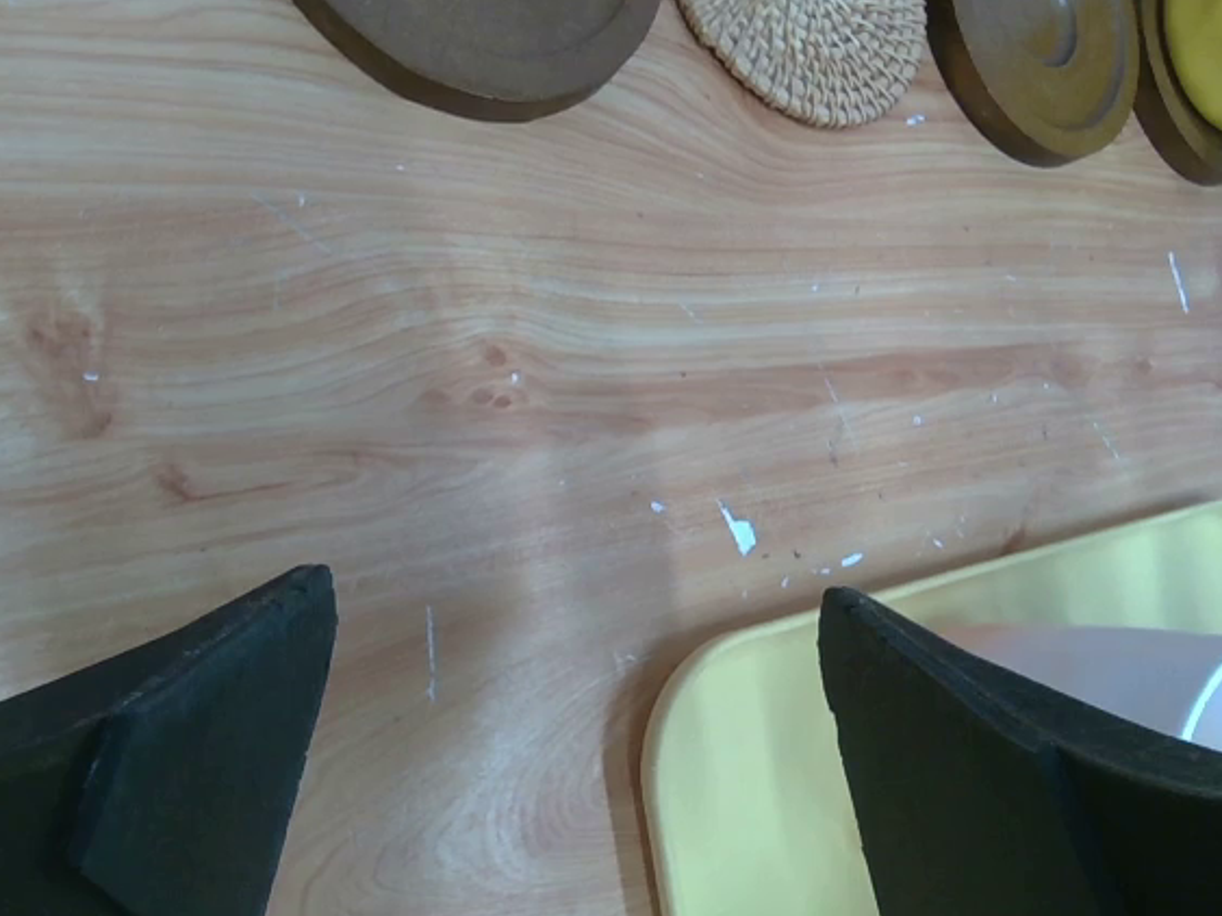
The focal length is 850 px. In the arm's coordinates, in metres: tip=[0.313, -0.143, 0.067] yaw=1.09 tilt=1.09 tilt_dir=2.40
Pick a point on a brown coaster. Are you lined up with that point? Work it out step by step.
Brown coaster: pixel (480, 40)
Where the gripper would land if lowered straight down: (467, 600)
Error right in the image ≈ -0.008 m
Error up in the image ≈ 0.134 m
Image right, in the arm's axes = (cos(yaw), sin(yaw)) = (cos(1.09), sin(1.09)) = (0.462, 0.887)
Image up, in the arm's axes = (-sin(yaw), cos(yaw)) = (-0.887, 0.462)
Move = error right * image right + error up * image up = -0.008 * (0.462, 0.887) + 0.134 * (-0.887, 0.462) = (-0.123, 0.055) m
Goal = tip + move = (0.313, -0.143) + (-0.123, 0.055) = (0.190, -0.088) m
Length of the move = sqrt((-0.123)^2 + 0.055^2) = 0.135 m
Lined up (within 0.02 m)? 0.135 >= 0.02, so no
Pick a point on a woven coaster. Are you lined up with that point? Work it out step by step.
Woven coaster: pixel (821, 40)
Where the gripper would land if lowered straight down: (467, 600)
Error right in the image ≈ 0.101 m
Error up in the image ≈ 0.174 m
Image right, in the arm's axes = (cos(yaw), sin(yaw)) = (cos(1.09), sin(1.09)) = (0.462, 0.887)
Image up, in the arm's axes = (-sin(yaw), cos(yaw)) = (-0.887, 0.462)
Move = error right * image right + error up * image up = 0.101 * (0.462, 0.887) + 0.174 * (-0.887, 0.462) = (-0.108, 0.170) m
Goal = tip + move = (0.313, -0.143) + (-0.108, 0.170) = (0.205, 0.027) m
Length of the move = sqrt((-0.108)^2 + 0.170^2) = 0.201 m
Lined up (within 0.02 m)? 0.201 >= 0.02, so no
